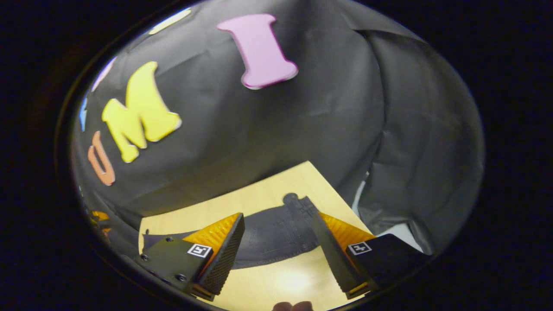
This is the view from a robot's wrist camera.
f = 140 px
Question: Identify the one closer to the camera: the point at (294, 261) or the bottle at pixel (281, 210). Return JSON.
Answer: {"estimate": null}

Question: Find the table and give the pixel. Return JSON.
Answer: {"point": [241, 203]}

